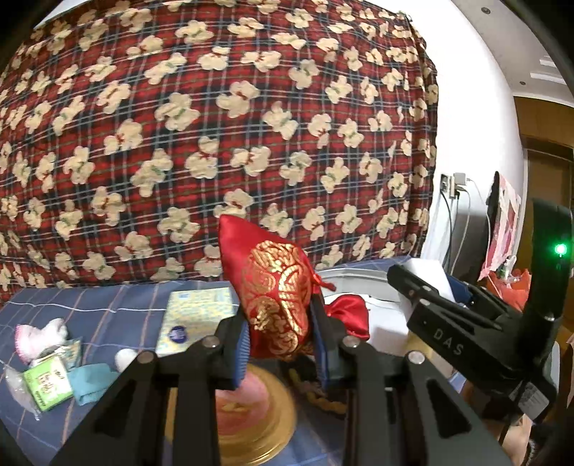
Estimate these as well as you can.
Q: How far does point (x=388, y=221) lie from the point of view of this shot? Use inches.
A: The depth is 22.4 inches.
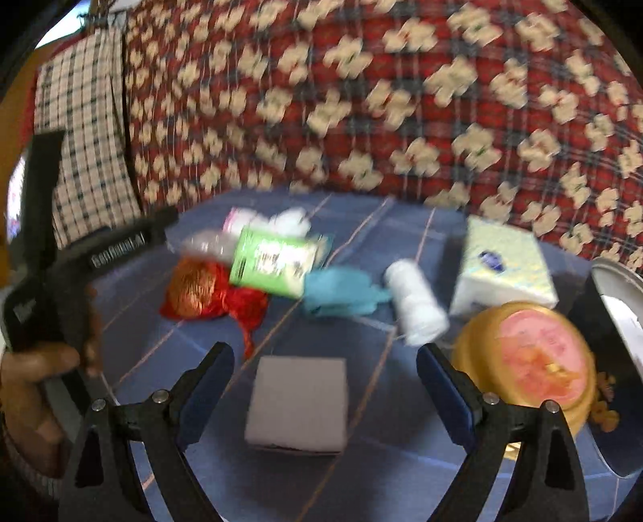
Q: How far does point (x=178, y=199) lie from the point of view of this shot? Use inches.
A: The depth is 26.0 inches.
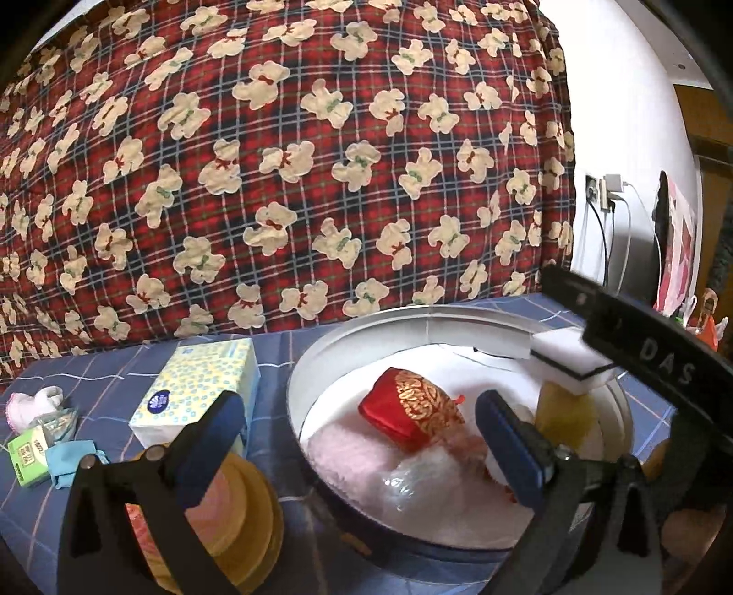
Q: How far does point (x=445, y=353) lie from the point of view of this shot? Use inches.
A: The depth is 12.3 inches.
